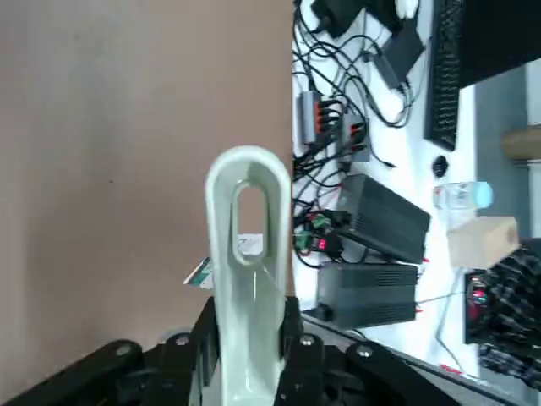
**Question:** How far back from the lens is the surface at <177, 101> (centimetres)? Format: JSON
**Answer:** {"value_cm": 47.7}

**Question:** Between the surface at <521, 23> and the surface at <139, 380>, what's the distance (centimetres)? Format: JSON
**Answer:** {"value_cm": 82.9}

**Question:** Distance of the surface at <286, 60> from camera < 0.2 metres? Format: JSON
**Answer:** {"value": false}

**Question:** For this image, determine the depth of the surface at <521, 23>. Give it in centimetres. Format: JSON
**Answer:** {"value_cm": 61.3}

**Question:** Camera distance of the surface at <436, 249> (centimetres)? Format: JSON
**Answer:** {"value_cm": 87.9}

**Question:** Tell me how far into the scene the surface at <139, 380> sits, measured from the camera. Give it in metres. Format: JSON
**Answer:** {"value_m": 0.081}

